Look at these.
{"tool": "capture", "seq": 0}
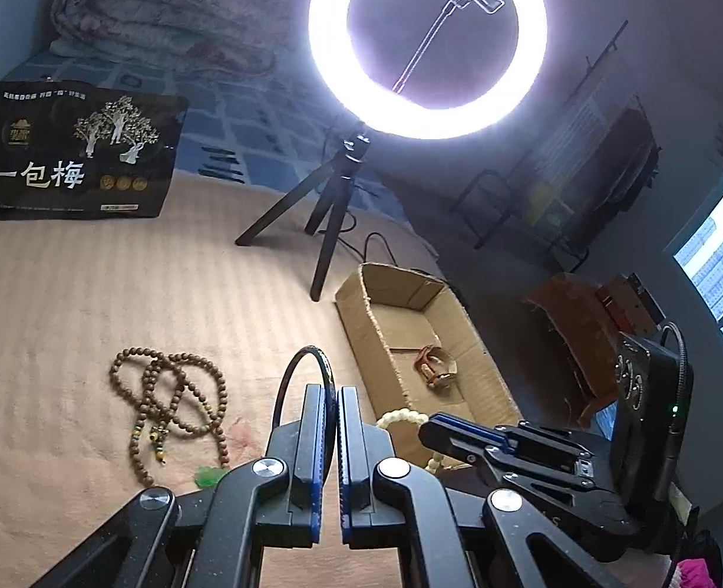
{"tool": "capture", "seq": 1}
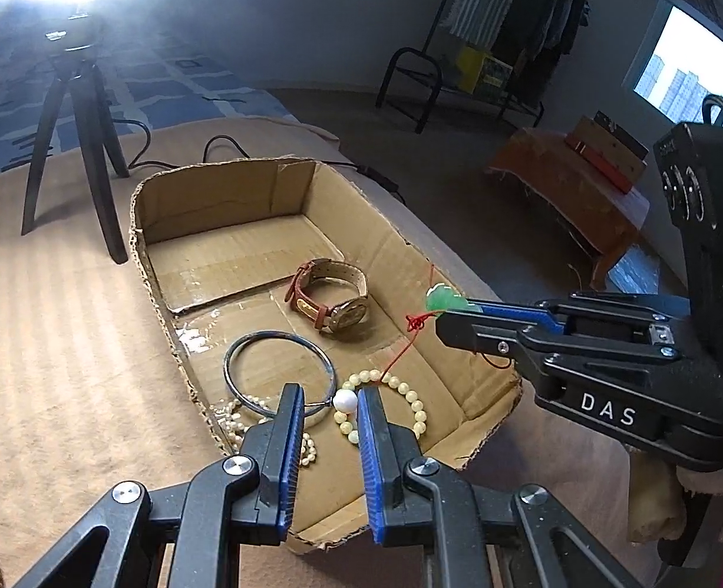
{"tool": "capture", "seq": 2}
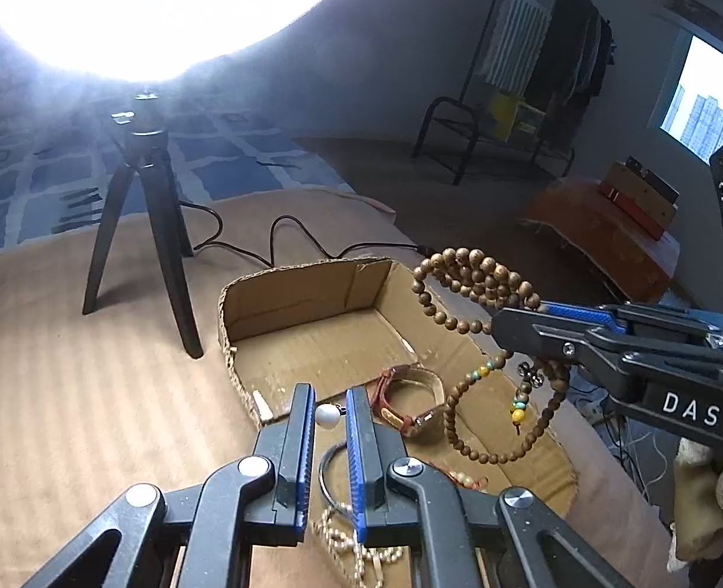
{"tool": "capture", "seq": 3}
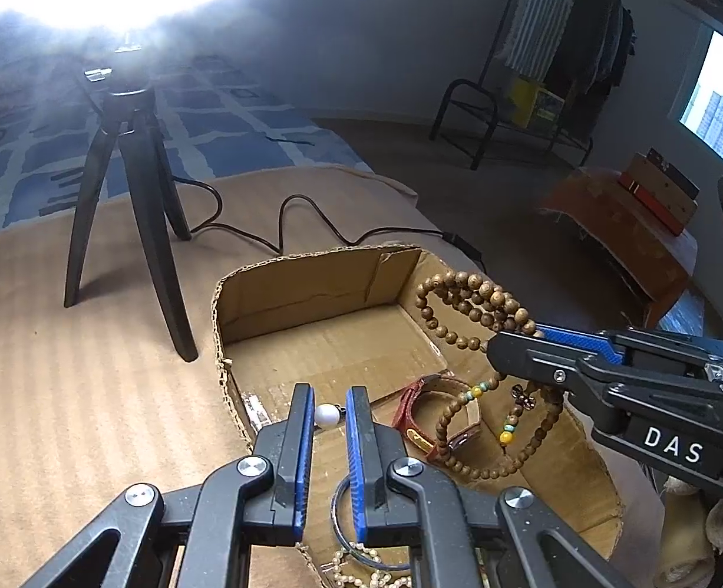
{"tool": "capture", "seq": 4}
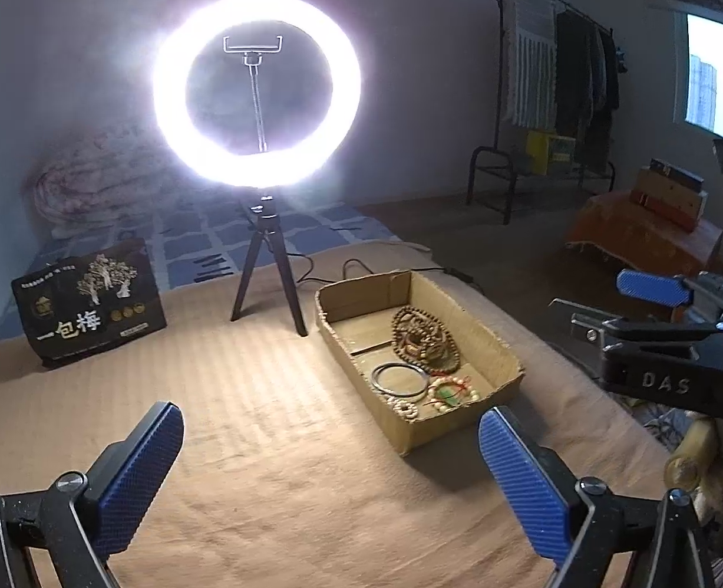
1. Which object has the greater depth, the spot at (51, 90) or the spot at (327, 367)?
The spot at (51, 90)
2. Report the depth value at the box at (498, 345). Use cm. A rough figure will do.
42 centimeters
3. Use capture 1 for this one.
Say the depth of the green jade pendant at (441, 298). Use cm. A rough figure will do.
18 centimeters
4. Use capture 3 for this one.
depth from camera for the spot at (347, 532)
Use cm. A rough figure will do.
17 centimeters
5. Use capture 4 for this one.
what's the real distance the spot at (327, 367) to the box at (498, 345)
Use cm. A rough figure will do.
22 centimeters
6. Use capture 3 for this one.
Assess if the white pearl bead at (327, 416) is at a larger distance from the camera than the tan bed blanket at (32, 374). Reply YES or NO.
NO
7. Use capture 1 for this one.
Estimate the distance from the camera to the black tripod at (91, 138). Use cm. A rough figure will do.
20 centimeters
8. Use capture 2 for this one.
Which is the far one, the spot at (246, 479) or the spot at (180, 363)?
The spot at (180, 363)
